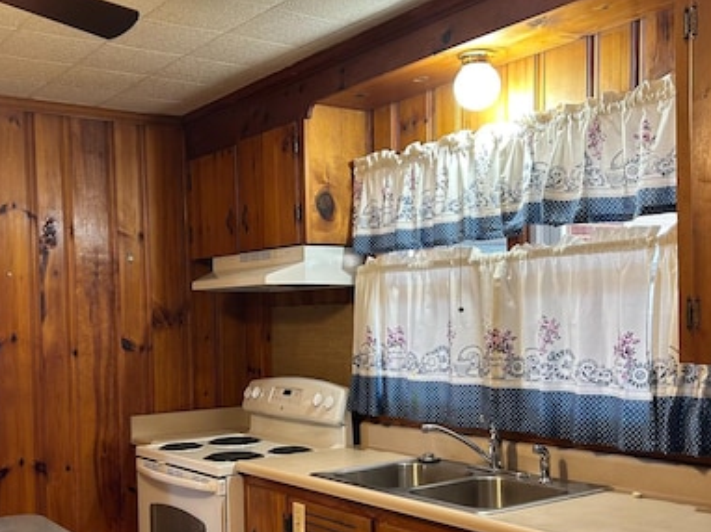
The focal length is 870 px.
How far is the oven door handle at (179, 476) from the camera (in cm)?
335.0
